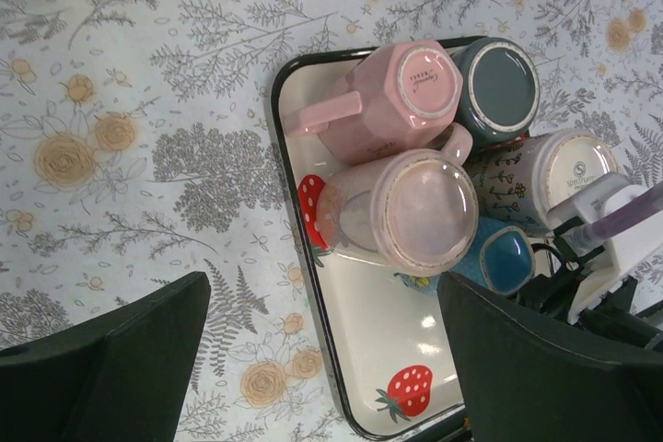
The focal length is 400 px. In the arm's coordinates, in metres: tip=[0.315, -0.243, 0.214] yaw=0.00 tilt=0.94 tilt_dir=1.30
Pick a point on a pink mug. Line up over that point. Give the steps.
Pink mug: pixel (388, 108)
Where the gripper would land: (246, 250)
Offset right in the image ≈ 0.074 m
Offset up in the image ≈ 0.097 m
Image right, in the arm's axes = (cos(yaw), sin(yaw)) = (cos(0.00), sin(0.00)) = (1.000, 0.000)
Image up, in the arm's axes = (-sin(yaw), cos(yaw)) = (0.000, 1.000)
Move = offset right × image right + offset up × image up = 0.074 × (1.000, 0.000) + 0.097 × (0.000, 1.000) = (0.074, 0.097) m
Goal = tip + move = (0.315, -0.243) + (0.074, 0.097) = (0.389, -0.146) m
Length of the move = √(0.074² + 0.097²) = 0.122 m
Lined up before moving (within 0.02 m)? 0.122 ≥ 0.02, so no
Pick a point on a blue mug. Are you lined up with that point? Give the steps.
Blue mug: pixel (496, 264)
Where the gripper would land: (246, 250)
Offset right in the image ≈ 0.166 m
Offset up in the image ≈ -0.007 m
Image right, in the arm's axes = (cos(yaw), sin(yaw)) = (cos(0.00), sin(0.00)) = (1.000, 0.000)
Image up, in the arm's axes = (-sin(yaw), cos(yaw)) = (0.000, 1.000)
Move = offset right × image right + offset up × image up = 0.166 × (1.000, 0.000) + (-0.007) × (0.000, 1.000) = (0.166, -0.007) m
Goal = tip + move = (0.315, -0.243) + (0.166, -0.007) = (0.481, -0.250) m
Length of the move = √(0.166² + (-0.007)²) = 0.166 m
Lined up (within 0.02 m)? 0.166 ≥ 0.02, so no
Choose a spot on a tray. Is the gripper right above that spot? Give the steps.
Tray: pixel (379, 319)
Where the gripper would land: (246, 250)
Offset right in the image ≈ 0.124 m
Offset up in the image ≈ -0.067 m
Image right, in the arm's axes = (cos(yaw), sin(yaw)) = (cos(0.00), sin(0.00)) = (1.000, 0.000)
Image up, in the arm's axes = (-sin(yaw), cos(yaw)) = (0.000, 1.000)
Move = offset right × image right + offset up × image up = 0.124 × (1.000, 0.000) + (-0.067) × (0.000, 1.000) = (0.124, -0.067) m
Goal = tip + move = (0.315, -0.243) + (0.124, -0.067) = (0.439, -0.310) m
Length of the move = √(0.124² + (-0.067)²) = 0.141 m
Lined up (within 0.02 m)? 0.141 ≥ 0.02, so no
